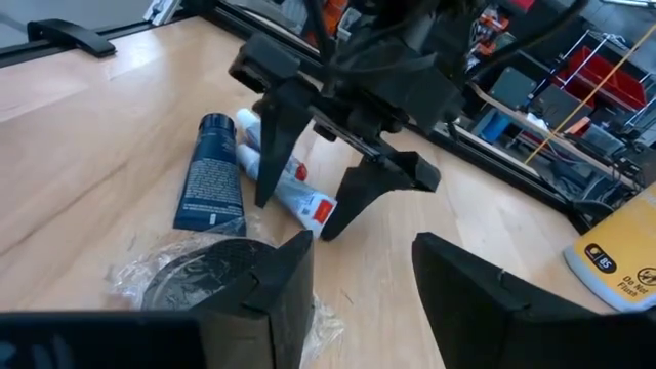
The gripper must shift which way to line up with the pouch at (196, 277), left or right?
left
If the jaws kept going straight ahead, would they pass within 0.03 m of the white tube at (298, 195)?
no
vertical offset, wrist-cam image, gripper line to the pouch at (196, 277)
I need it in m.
down: 0.052 m
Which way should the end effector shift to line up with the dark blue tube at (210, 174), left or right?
left
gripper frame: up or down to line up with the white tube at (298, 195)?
down
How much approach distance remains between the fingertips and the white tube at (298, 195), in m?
0.140 m
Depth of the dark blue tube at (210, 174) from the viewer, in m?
0.234 m
